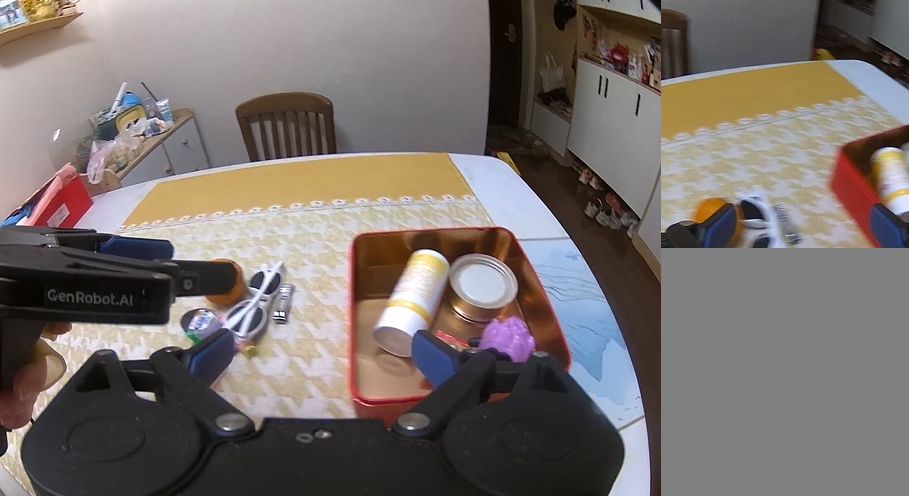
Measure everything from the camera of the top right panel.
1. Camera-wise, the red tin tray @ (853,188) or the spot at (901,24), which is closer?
The red tin tray @ (853,188).
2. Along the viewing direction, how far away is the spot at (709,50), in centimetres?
121.5 cm.
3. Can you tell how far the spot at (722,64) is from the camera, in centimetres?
129.0 cm.
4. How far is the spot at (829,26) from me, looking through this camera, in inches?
120.9 in.
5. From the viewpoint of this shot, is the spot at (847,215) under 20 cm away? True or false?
False.
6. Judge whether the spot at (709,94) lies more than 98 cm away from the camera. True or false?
False.
